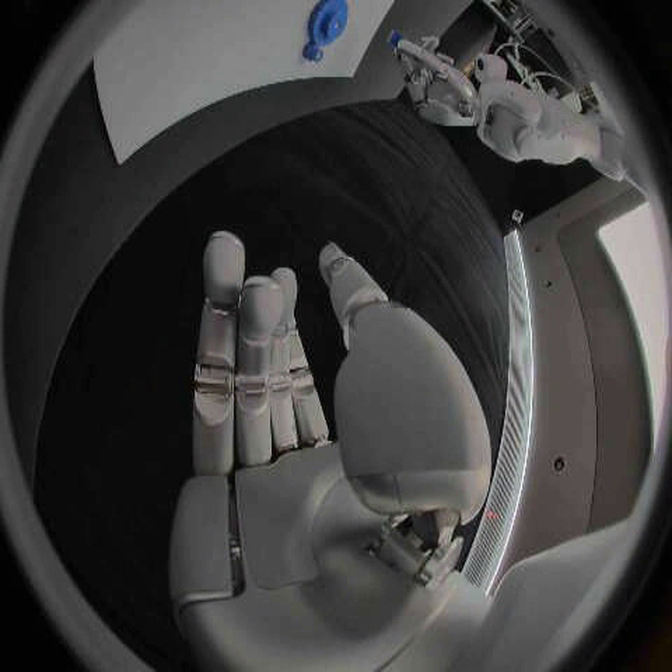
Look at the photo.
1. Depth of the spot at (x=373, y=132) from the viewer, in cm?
94.2
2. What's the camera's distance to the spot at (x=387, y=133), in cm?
100.5
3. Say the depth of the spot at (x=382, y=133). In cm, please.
98.2
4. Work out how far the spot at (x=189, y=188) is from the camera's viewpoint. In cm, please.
16.8
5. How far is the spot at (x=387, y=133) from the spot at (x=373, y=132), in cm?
15.6
